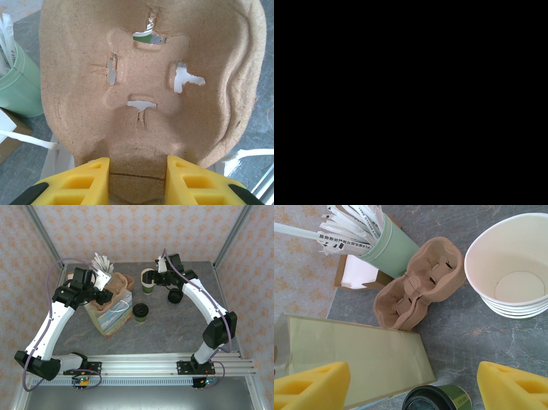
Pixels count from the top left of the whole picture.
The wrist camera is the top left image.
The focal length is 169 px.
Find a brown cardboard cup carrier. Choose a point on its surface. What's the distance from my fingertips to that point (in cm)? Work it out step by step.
Where the fingertips would meet: at (137, 165), depth ~ 9.4 cm
Brown cardboard cup carrier: at (150, 85), depth ~ 11.1 cm
Ahead = object depth - fingertip depth = 11.1 - 9.4 = 1.7 cm
Right of the fingertips ~ 0.9 cm
Down from the fingertips ~ -4.6 cm
Total distance = sqrt(ahead**2 + right**2 + down**2) = sqrt(1.7**2 + 0.9**2 + (-4.6)**2) = 5.0 cm
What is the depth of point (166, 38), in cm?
10.2
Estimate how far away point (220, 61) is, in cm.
8.7
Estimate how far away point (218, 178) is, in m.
0.067
